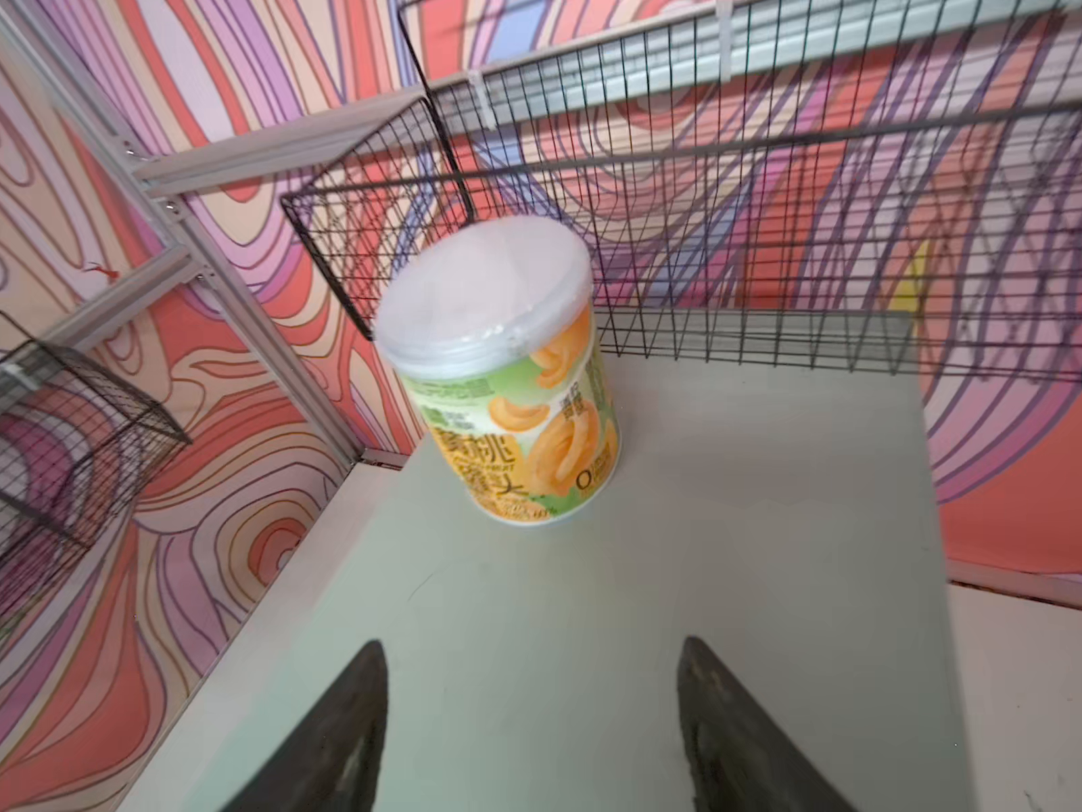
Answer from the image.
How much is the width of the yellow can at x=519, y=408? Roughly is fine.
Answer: Somewhere near 6 centimetres.
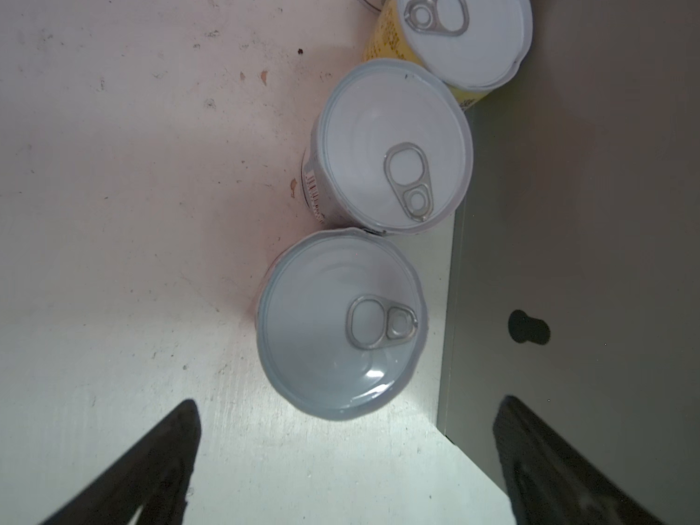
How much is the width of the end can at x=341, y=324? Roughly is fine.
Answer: Somewhere near 7 centimetres.
